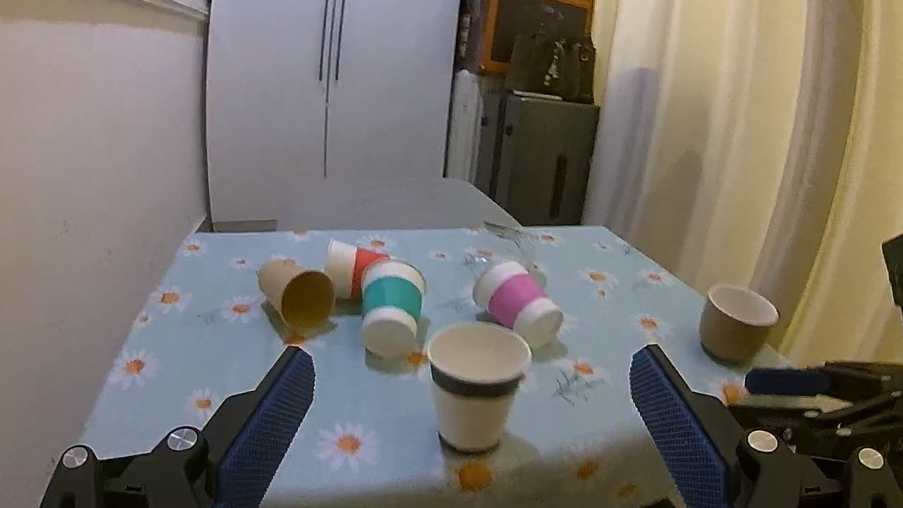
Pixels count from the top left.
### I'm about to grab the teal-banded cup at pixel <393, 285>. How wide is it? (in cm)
6.0cm

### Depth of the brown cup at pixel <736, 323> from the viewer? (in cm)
42.3cm

